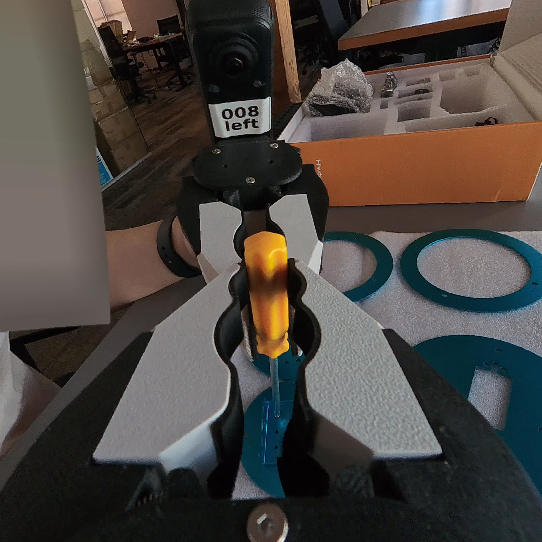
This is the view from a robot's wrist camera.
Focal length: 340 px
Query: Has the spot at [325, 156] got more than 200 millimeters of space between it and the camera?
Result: yes
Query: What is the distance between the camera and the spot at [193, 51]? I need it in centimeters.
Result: 18.5 centimeters
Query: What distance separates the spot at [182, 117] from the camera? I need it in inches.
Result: 181.9 inches
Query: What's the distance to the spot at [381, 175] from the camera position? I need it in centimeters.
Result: 40.3 centimeters
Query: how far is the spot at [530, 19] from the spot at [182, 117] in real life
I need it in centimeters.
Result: 466.8 centimeters
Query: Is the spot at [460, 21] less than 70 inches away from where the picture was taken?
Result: yes
